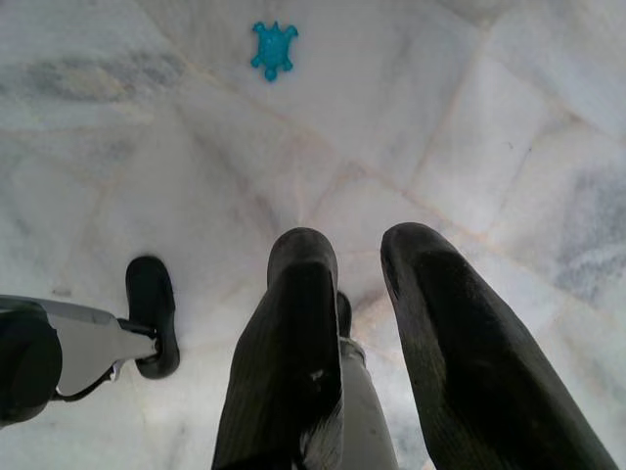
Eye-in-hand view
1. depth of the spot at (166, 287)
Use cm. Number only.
62.0
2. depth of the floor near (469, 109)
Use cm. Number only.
62.7
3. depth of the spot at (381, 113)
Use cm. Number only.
62.8
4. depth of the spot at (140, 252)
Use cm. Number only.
63.5
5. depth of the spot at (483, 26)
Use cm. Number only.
62.9
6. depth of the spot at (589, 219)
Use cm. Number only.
63.5
